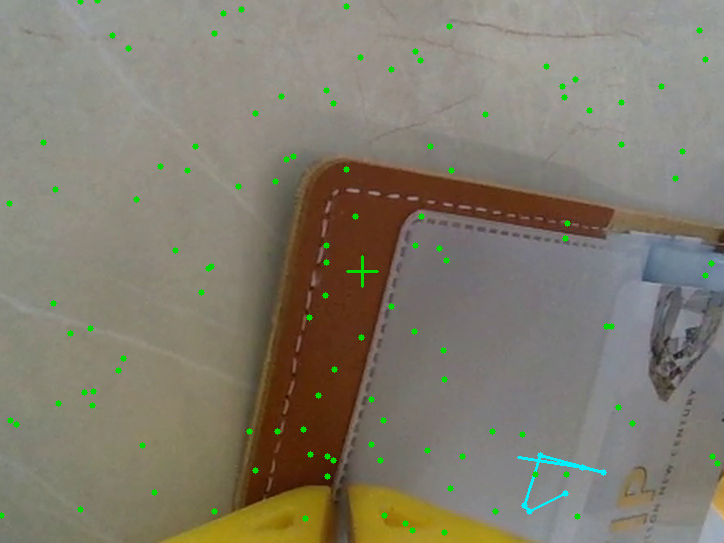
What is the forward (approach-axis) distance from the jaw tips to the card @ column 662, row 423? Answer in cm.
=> The forward distance from the fingertips along the tool axis to the card @ column 662, row 423 is 3.6 cm.
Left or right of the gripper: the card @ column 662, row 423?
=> Relative to the end effector, the card @ column 662, row 423 falls on the right.
